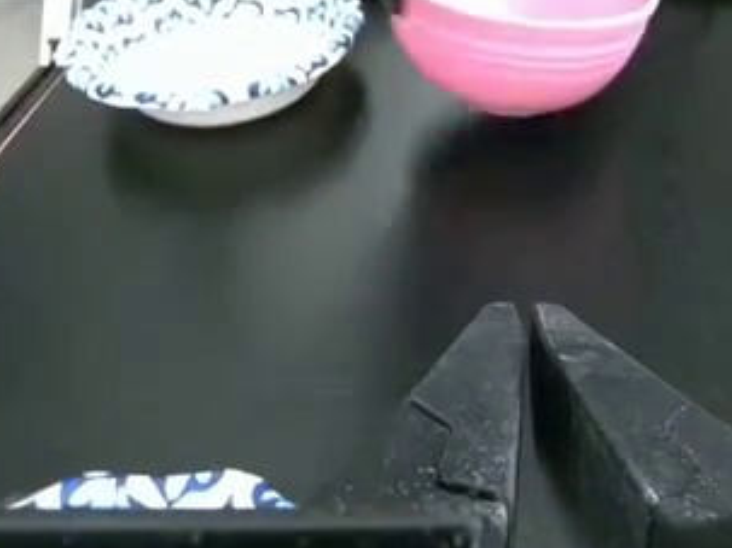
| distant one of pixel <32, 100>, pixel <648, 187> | pixel <32, 100> |
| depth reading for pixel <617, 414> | 7.3 centimeters |
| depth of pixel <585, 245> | 37.8 centimeters |
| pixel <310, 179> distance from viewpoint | 43.6 centimeters |
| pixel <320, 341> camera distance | 35.5 centimeters |
